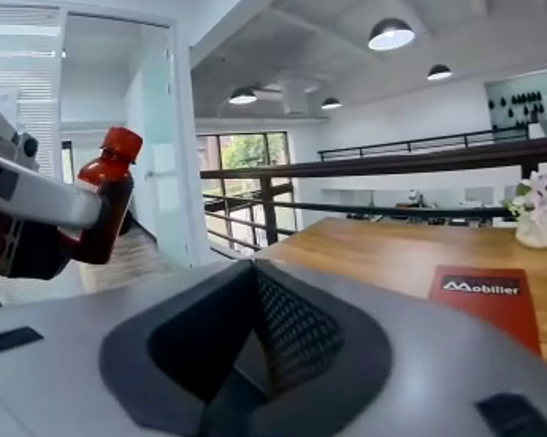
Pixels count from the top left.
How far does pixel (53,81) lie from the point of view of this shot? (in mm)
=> Depth: 1103 millimeters.
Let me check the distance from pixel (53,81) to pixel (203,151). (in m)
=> Straight line: 5.195 meters.
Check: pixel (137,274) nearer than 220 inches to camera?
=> yes
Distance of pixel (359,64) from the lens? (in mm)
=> Looks like 5612 millimeters.
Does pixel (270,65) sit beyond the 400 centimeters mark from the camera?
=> yes
